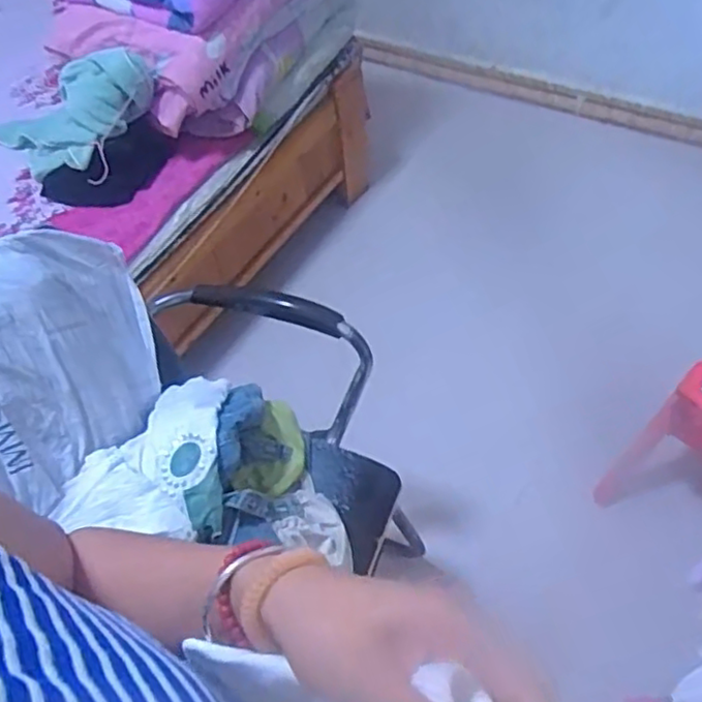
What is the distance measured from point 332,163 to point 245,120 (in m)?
0.46

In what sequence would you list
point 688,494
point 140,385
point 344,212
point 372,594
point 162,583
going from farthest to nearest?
point 344,212 → point 688,494 → point 140,385 → point 162,583 → point 372,594

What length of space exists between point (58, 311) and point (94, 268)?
0.11 metres

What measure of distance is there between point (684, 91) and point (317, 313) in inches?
67.31

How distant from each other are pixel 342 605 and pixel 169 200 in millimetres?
1391

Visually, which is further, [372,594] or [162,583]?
[162,583]

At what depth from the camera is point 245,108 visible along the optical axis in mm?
1585

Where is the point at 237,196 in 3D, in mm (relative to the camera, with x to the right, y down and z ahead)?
(-287, -387, 1674)

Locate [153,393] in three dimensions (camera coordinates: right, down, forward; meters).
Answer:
(-0.330, 0.070, 1.110)

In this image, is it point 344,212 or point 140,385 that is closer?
point 140,385

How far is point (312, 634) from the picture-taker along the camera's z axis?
294 mm

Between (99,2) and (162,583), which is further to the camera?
(99,2)

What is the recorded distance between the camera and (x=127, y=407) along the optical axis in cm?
102.6

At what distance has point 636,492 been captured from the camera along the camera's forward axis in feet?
5.35

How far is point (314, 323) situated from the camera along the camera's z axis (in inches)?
41.71

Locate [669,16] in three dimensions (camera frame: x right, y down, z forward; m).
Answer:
(0.934, -0.991, 2.050)

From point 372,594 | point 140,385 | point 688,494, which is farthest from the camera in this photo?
point 688,494

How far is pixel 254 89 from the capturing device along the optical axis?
5.307ft

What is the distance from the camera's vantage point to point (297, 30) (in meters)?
1.70

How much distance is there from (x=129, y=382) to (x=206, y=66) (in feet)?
2.60

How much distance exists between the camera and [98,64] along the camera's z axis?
1.51 meters

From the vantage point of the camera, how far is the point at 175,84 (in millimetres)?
1487

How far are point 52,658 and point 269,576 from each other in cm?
10.3
